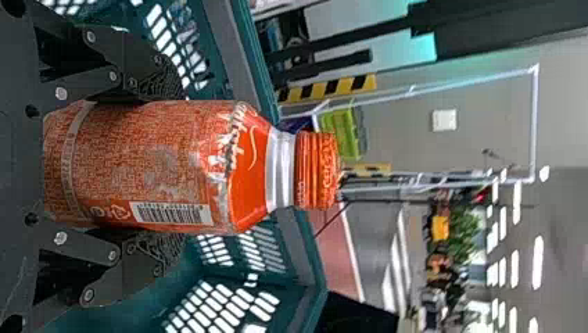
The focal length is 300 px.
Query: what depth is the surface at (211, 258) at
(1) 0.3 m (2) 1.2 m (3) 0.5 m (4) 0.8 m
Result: (3)
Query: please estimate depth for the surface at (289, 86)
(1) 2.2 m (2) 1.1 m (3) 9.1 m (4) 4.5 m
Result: (1)
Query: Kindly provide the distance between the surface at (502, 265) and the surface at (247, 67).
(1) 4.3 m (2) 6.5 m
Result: (2)
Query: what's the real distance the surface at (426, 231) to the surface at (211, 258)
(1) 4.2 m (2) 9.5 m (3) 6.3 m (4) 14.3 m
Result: (3)
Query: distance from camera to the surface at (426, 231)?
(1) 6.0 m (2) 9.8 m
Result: (1)
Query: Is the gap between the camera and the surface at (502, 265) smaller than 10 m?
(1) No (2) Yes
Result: (2)
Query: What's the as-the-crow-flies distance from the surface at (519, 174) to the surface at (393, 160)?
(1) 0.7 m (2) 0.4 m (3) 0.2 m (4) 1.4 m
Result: (1)
